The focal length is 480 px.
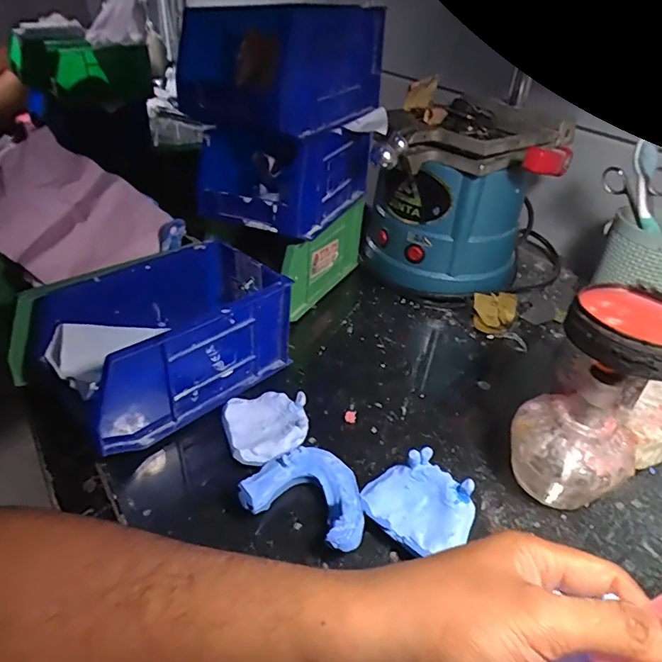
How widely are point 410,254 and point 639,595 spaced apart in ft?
1.169

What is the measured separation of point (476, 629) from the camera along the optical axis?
18.6 cm

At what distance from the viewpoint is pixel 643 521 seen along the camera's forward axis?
32.9cm

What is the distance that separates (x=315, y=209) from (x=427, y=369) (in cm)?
17.6

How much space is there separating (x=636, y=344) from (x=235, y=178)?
0.329m

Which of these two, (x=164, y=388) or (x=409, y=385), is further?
(x=409, y=385)

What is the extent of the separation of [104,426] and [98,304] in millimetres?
97

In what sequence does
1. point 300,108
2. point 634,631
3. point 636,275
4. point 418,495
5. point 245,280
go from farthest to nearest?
point 636,275 → point 245,280 → point 300,108 → point 418,495 → point 634,631

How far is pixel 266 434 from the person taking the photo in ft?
1.161

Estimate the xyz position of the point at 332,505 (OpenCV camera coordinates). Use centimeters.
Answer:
(0.1, 11.1, 30.9)

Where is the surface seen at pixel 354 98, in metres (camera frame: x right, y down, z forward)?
(0.020, -0.204, 0.424)

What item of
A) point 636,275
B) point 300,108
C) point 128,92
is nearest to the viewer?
point 300,108

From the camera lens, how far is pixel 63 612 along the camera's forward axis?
202mm

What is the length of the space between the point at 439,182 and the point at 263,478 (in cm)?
31.9

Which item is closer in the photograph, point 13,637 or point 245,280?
point 13,637

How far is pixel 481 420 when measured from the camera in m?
0.394

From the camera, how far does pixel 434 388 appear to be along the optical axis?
41.7 centimetres

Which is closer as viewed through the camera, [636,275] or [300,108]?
[300,108]

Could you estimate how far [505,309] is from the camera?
505 millimetres

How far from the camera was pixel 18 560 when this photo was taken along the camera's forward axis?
0.212 meters

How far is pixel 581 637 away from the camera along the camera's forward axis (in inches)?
7.29

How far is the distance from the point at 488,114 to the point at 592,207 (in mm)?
207

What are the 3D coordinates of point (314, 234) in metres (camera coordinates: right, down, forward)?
(-0.015, -0.086, 0.435)
